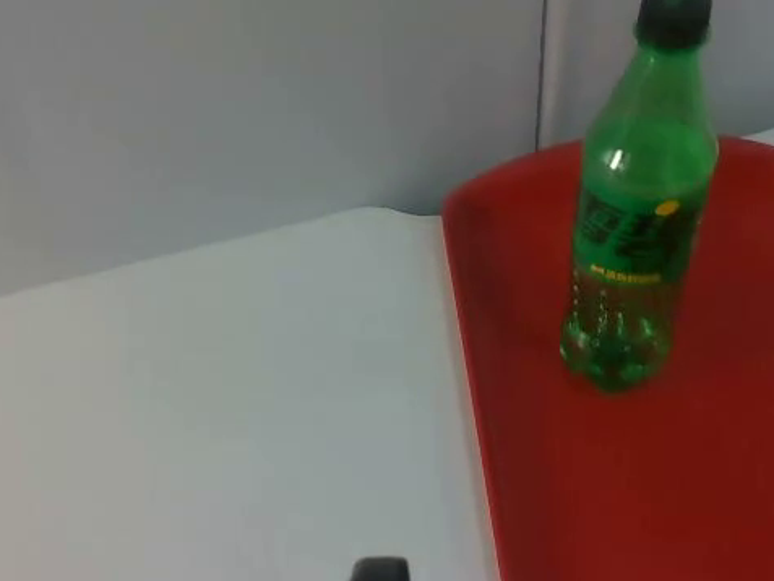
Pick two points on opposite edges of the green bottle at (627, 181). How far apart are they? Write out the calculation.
True size ≈ 5.8 cm
Edges: (583, 170), (704, 200)
Apparent size = √((704 - 583)² + (200 - 170)²) = 125 px
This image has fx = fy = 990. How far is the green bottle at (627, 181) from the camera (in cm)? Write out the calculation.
Distance = focal length × true size / apparent size = 990 × 5.8 / 125 = 45.9 cm
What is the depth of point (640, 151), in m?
0.453
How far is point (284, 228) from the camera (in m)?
0.685
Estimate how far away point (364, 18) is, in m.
0.584
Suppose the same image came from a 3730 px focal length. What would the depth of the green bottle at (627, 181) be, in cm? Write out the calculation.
Distance = focal length × true size / apparent size = 3730 × 5.8 / 125 = 173.1 cm
